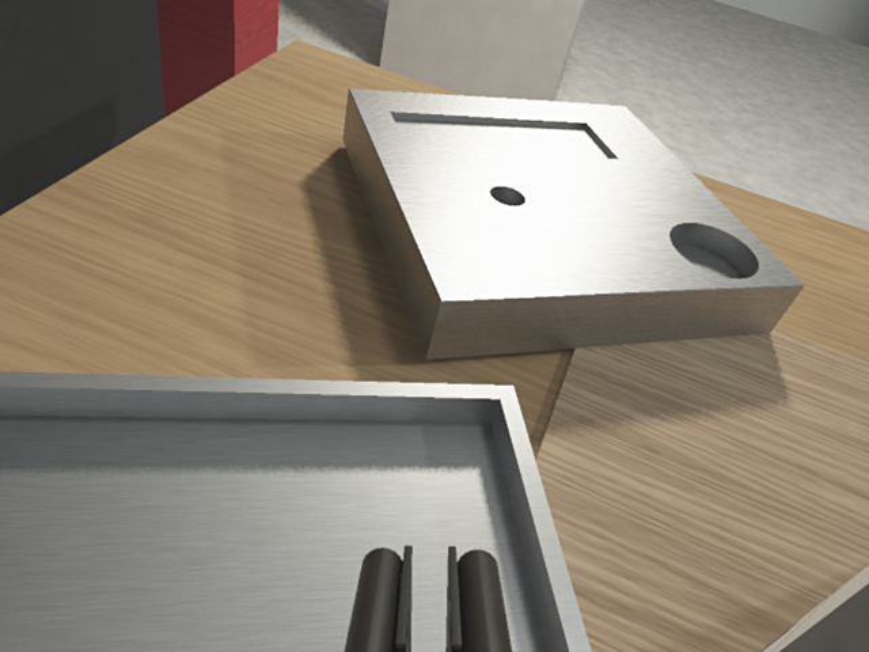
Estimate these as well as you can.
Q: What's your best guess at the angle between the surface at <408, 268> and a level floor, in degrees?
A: 90
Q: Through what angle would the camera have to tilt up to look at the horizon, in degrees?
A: 41
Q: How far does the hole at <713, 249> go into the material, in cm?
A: 1.2
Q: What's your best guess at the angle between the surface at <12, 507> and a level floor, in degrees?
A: 0
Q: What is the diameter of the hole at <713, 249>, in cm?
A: 4.2
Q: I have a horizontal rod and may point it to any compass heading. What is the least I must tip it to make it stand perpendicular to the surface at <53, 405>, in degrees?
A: 0
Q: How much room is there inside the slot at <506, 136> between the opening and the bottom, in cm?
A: 0.4
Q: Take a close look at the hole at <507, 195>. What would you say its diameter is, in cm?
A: 1.7
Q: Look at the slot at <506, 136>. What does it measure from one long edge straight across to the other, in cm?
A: 4.1
